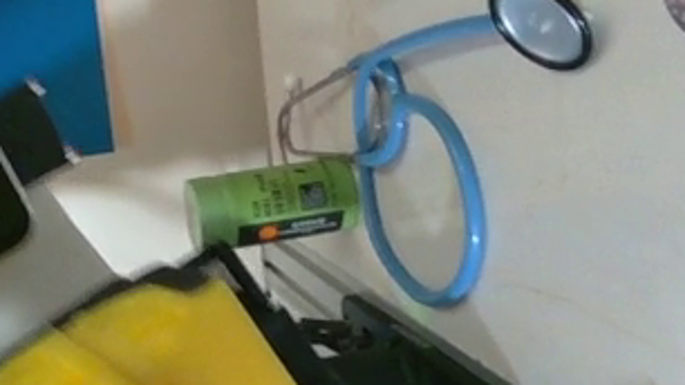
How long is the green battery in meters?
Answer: 0.113 m.
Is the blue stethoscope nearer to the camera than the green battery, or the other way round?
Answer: The blue stethoscope.
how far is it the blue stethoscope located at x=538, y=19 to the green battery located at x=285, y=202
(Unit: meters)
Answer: 0.266 m.
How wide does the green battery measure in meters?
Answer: 0.047 m.
